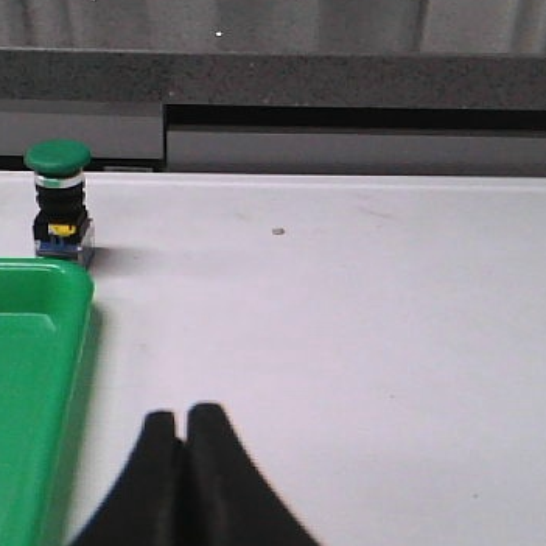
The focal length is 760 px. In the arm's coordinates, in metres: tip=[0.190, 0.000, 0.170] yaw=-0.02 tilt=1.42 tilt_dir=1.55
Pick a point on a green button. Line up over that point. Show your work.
Green button: pixel (50, 157)
Where the gripper would land: below the image
Error right in the image ≈ -0.078 m
Error up in the image ≈ 0.325 m
Image right, in the arm's axes = (cos(yaw), sin(yaw)) = (cos(-0.02), sin(-0.02)) = (1.000, -0.020)
Image up, in the arm's axes = (-sin(yaw), cos(yaw)) = (0.020, 1.000)
Move = error right × image right + error up × image up = -0.078 × (1.000, -0.020) + 0.325 × (0.020, 1.000) = (-0.071, 0.327) m
Goal = tip + move = (0.190, 0.000) + (-0.071, 0.327) = (0.119, 0.327) m
Distance to move = √((-0.071)² + 0.327²) = 0.335 m
Lined up already (within 0.02 m)? 0.335 ≥ 0.02, so no
